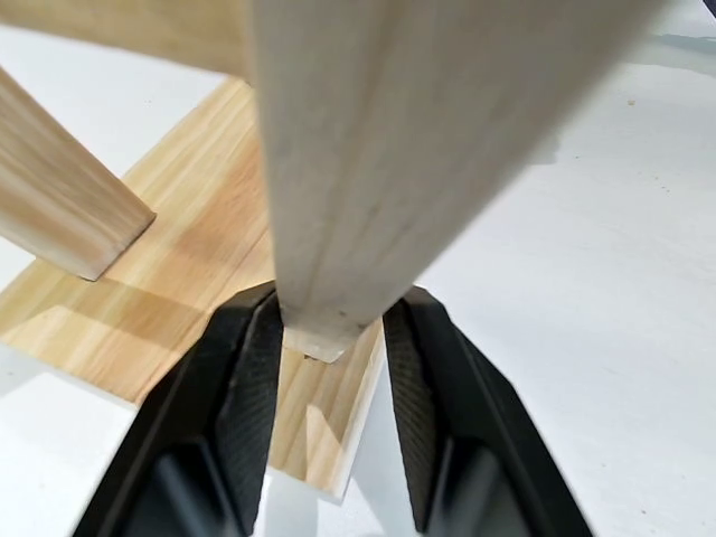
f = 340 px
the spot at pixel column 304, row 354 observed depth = 13 cm.
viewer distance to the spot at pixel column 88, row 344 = 14 cm.
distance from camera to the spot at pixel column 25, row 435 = 12 cm.
